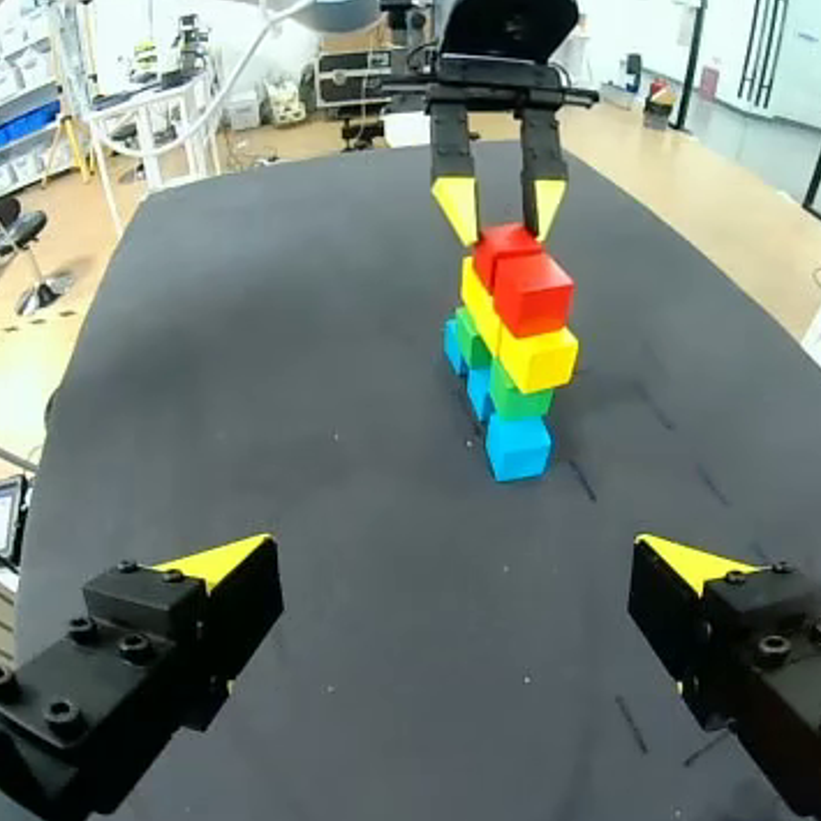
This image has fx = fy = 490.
(1) Quick check: is the red cube at (533, 285) narrow enough for fingers that open to 6 cm? Return a boolean.
Solution: True
(2) If we moved the yellow cube at (537, 364) instead of the camera, which way sideways would it need to go to be horizontally centred in the photo?
Solution: Left.
(3) Tell me the move, in the camera's own directions (left/right, up/down, forward/back), that brings the yellow cube at (537, 364) to where the green cube at (512, 405) is. [centimetres]
Solution: Left: 1.1 cm, down: 2.3 cm and forward: 2.6 cm.
